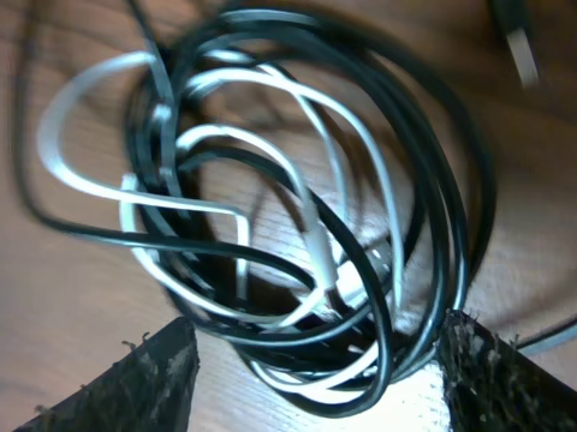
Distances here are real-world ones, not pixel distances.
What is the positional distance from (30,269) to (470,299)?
0.227 m

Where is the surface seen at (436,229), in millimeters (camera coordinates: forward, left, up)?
(123, -48, -4)

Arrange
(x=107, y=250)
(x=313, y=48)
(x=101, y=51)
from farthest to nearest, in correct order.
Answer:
(x=107, y=250) > (x=101, y=51) > (x=313, y=48)

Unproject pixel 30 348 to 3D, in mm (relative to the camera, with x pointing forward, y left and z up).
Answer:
(242, 155, -80)

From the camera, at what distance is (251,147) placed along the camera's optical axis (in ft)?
0.503

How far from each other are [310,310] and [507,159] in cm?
8.3

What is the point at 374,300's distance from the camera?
0.122m

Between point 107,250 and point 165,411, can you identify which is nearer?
point 165,411

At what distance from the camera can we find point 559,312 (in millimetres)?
124

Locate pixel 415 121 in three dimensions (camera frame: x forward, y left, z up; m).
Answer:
(0.121, -0.040, 0.030)

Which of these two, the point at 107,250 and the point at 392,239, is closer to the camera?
the point at 392,239

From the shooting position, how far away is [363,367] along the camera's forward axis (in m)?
0.139

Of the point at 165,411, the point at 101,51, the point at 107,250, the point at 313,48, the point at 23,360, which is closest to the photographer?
the point at 165,411

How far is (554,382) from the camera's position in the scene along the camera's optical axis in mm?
62

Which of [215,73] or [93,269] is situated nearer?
[215,73]

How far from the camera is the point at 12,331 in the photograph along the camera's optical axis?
9.66 inches

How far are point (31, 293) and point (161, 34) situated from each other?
0.167m

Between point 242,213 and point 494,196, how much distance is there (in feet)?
0.309

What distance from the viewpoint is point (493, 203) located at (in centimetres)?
12.3

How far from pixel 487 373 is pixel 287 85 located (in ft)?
0.350

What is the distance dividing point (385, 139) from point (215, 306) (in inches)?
3.60

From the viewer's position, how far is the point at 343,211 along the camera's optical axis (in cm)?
14.4

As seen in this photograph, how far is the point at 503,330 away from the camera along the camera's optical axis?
13.2 cm
